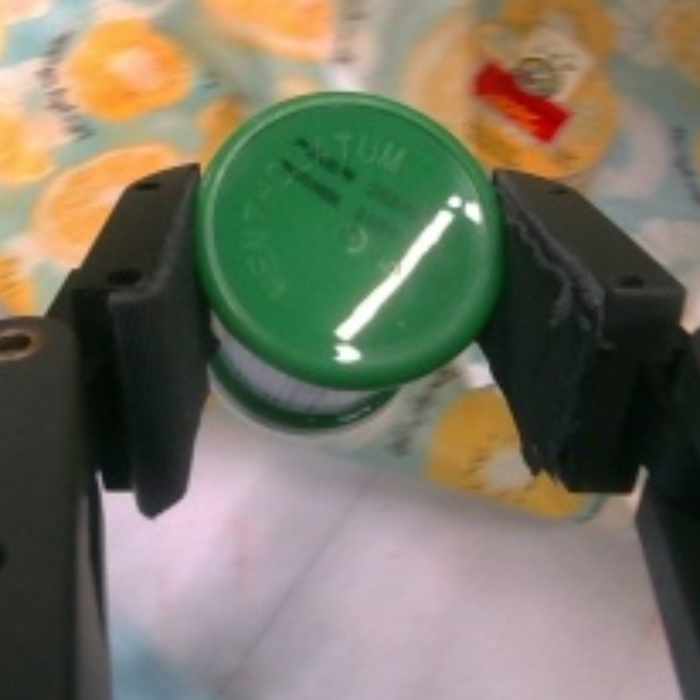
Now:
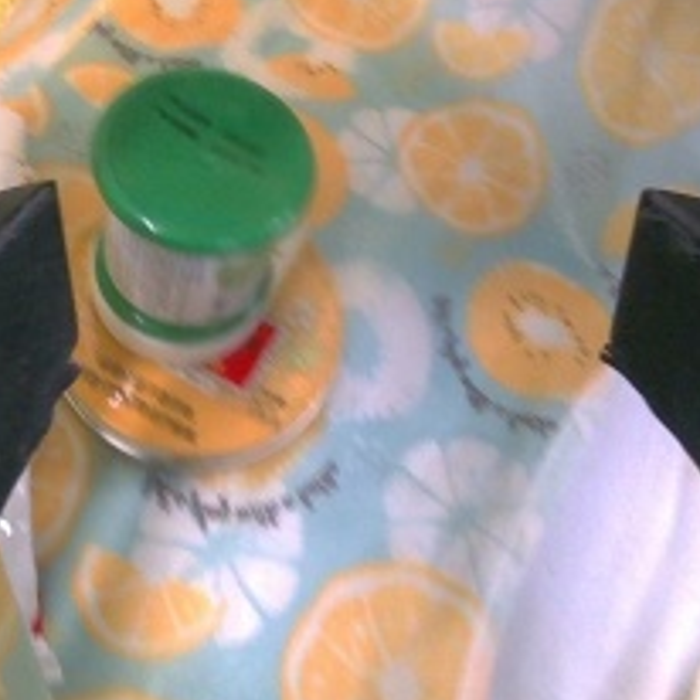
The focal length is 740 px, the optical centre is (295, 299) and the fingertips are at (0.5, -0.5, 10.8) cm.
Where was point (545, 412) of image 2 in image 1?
out of view
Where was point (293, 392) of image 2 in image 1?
[580, 153]
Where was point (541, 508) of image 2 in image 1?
out of view
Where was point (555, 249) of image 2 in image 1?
out of view
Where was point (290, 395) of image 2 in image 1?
[578, 154]
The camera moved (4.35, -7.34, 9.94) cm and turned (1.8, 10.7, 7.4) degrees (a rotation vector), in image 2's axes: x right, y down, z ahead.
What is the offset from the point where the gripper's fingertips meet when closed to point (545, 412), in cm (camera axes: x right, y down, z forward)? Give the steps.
In image 1: out of view, so can't triangulate
Depth by eye ≈ 20.7 cm
Right of the camera = (x - centre x) × depth / focal length = (545 - 295) × 20.7 / 740 = 7.0 cm
Down from the camera = (y - centre y) × depth / focal length = (412 - 299) × 20.7 / 740 = 3.2 cm
From the fingertips = (right, down, depth) - fingertips = (7.0, 3.2, 20.7) - (0.5, -0.5, 10.8) = (6.5, 3.7, 9.9) cm
Between the fingers? no
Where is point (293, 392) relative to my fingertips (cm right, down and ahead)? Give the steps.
In image 1: (580, 153)
Lens distortion: small
Without the rotation = (580, 153) rotated by (-1.8, -10.7, -7.4) degrees = (411, 159)
Disparity in y = 159 - 392 = -233 px
Pixels from centre = 159 - 299 = -140 px
Depth = (focal length × move down - pixels from centre × move ahead) / disparity = (740 × (-7.34) - (-140) × 9.94) / (-233) = (-5431.6 - (-1391.6)) / (-233) = -4040 / (-233) = 17.3 cm
Right of the camera = (x - centre x) × depth / focal length = (293 - 295) × 17.3 / 740 = 0.0 cm
Down from the camera = (y - centre y) × depth / focal length = (392 - 299) × 17.3 / 740 = 2.2 cm
From the fingertips = (right, down, depth) - fingertips = (0.0, 2.2, 17.3) - (0.5, -0.5, 10.8) = (-0.5, 2.7, 6.5) cm
Between the fingers? no
